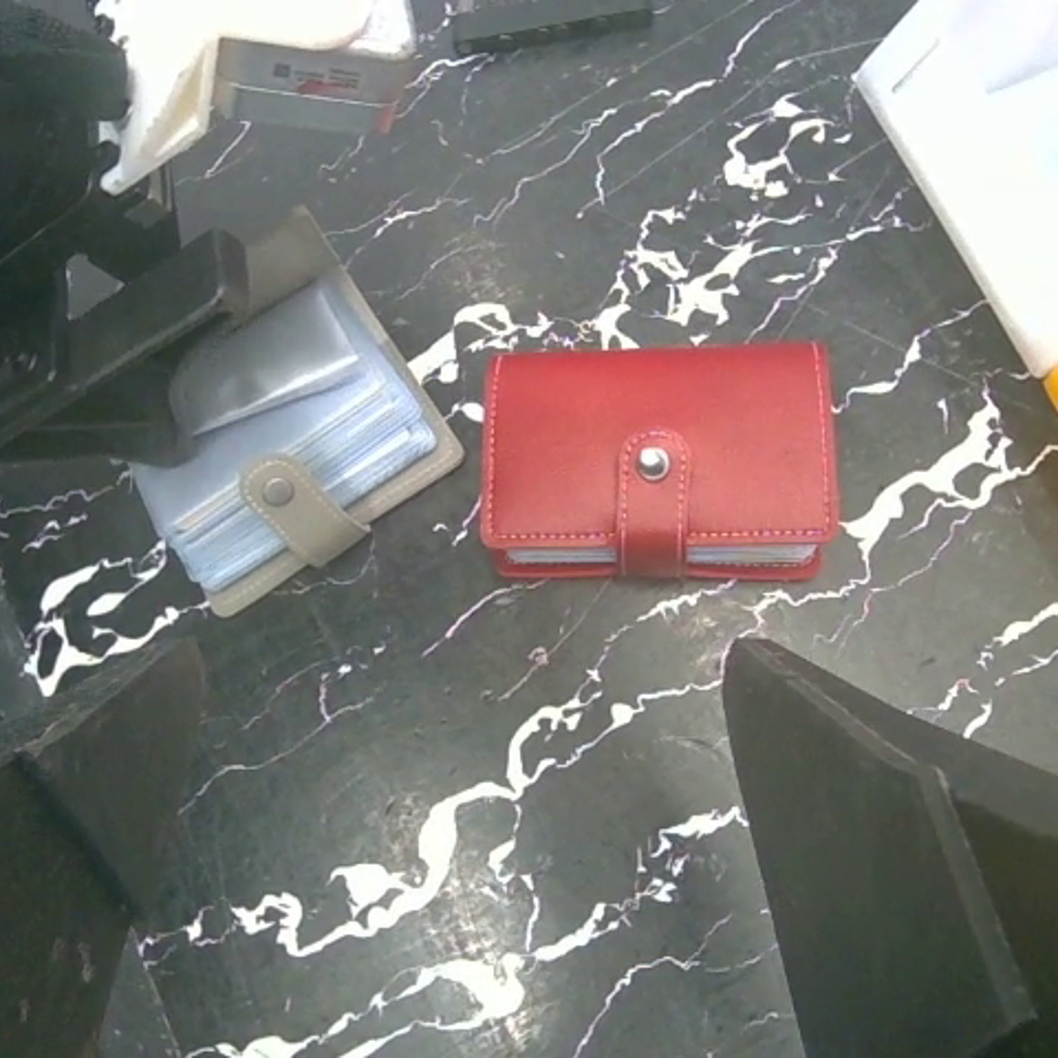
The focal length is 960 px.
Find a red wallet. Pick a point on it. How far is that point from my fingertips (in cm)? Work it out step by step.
Where the fingertips would meet: pixel (461, 661), depth ≈ 14.9 cm
Red wallet: pixel (655, 446), depth ≈ 28.1 cm
Forward = object depth - fingertip depth = 28.1 - 14.9 = 13.2 cm
Right of the fingertips ≈ 5.5 cm
Down from the fingertips ≈ -4.6 cm
Total distance = √(forward² + right² + down²) = √(13.2² + 5.5² + (-4.6)²) = 15.0 cm
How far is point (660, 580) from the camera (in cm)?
31.0
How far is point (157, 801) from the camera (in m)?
0.130
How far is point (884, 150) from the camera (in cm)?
33.5
